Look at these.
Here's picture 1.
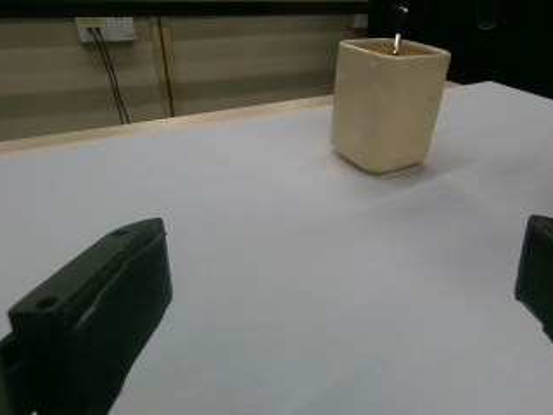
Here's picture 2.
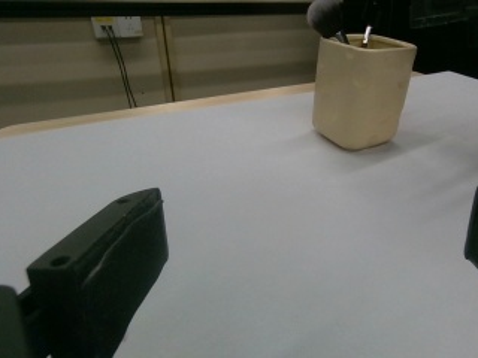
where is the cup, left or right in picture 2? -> right
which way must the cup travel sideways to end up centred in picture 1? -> left
